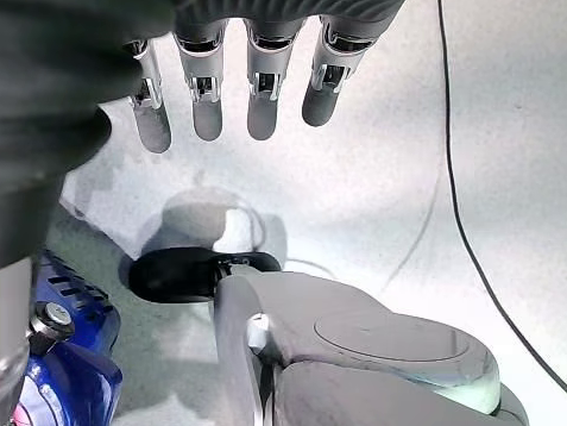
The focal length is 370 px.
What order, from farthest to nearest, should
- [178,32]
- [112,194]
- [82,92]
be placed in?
[112,194] → [178,32] → [82,92]

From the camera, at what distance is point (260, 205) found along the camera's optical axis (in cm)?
55.8

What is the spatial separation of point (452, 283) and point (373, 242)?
0.14 metres

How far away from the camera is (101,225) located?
503mm

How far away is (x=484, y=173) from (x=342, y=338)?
0.56 m

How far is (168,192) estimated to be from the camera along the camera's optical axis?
0.53m

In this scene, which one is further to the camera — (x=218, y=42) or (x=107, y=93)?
(x=218, y=42)

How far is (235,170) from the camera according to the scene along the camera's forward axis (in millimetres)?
553

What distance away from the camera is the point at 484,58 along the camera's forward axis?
0.64 meters

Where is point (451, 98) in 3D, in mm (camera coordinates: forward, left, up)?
(623, -250, 175)

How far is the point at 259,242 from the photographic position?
55.4 centimetres

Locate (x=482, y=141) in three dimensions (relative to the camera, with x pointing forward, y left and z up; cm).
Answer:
(63.2, -29.8, 11.0)

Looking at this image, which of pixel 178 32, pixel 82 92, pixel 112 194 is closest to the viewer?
pixel 82 92

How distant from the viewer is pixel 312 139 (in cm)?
57.6

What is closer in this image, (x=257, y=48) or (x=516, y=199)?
(x=257, y=48)

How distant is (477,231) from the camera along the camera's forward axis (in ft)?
2.05

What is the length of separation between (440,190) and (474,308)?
0.19 m

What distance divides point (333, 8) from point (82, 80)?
6.4 cm

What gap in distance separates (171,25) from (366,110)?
0.57 meters

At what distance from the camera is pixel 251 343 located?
0.604 ft

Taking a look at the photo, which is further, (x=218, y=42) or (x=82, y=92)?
(x=218, y=42)

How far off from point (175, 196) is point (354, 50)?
0.44 metres

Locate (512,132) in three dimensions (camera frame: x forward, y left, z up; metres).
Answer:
(0.643, -0.348, 0.124)
